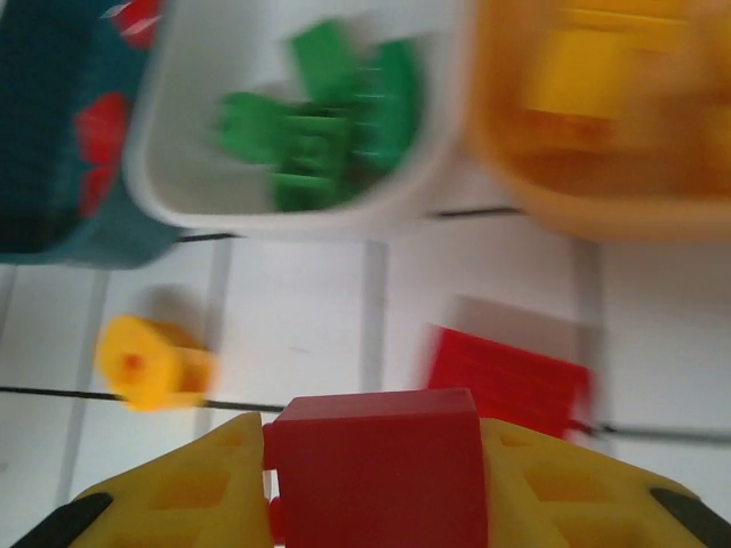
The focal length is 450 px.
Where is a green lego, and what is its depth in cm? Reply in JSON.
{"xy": [252, 119], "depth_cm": 25.3}
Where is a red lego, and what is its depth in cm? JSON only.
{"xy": [382, 470], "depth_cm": 7.7}
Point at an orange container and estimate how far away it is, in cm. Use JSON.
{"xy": [658, 185], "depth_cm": 19.3}
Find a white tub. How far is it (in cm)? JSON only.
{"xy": [219, 46], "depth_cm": 27.1}
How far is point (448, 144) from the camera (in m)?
0.167
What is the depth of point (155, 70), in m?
0.232
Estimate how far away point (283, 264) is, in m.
0.256
